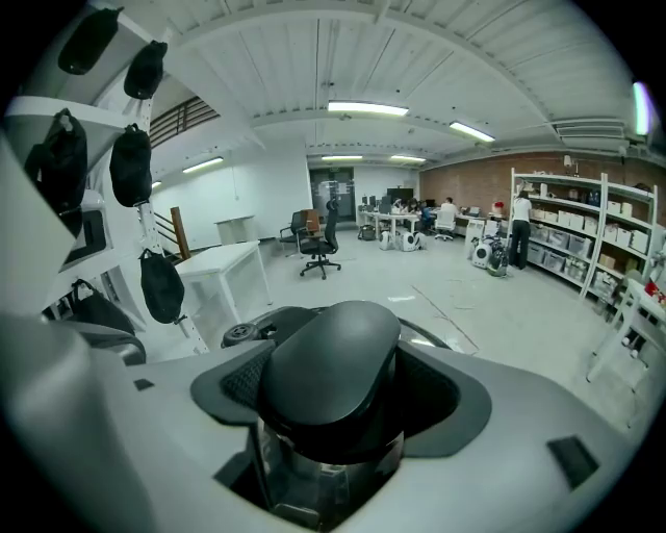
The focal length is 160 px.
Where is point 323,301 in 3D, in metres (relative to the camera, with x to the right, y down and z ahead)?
(-0.098, 0.412, 1.812)

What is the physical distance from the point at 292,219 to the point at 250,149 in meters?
2.271

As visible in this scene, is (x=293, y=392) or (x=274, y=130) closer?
(x=293, y=392)

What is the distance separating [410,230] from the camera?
3.437 m

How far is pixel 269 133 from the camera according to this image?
9.056 ft

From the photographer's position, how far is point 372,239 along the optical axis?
430.1 cm

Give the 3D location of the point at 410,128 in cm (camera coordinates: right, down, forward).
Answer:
(181.7, -316.9, 267.6)

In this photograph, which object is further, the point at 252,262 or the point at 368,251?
the point at 368,251

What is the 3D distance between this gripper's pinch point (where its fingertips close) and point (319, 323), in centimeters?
1.2

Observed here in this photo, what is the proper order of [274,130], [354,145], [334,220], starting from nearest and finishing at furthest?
[334,220], [274,130], [354,145]

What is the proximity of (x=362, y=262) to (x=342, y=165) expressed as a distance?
3.819 metres

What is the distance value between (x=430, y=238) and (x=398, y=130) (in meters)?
2.975

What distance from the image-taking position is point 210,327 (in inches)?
56.03

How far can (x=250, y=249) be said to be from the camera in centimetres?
133.7

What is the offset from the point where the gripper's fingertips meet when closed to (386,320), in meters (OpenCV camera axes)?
(0.047, -0.014, 0.001)

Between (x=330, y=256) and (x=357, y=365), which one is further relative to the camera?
(x=330, y=256)

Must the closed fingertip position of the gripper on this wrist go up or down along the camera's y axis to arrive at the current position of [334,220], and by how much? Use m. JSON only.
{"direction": "up", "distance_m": 0.760}

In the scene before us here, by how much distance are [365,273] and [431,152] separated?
197.64 inches

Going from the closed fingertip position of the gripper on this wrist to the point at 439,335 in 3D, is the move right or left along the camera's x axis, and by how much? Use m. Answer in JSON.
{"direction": "right", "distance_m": 0.940}

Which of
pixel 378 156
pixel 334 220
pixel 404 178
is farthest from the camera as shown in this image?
pixel 404 178

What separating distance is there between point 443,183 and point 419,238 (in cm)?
304.6

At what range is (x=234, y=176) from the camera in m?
3.342

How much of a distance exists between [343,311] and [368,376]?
4.9 centimetres

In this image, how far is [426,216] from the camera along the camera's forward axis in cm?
418.7

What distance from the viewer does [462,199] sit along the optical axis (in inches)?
145.53

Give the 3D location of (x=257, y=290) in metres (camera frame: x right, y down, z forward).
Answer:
(-1.067, 0.356, 2.129)

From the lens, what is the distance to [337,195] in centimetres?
495.4
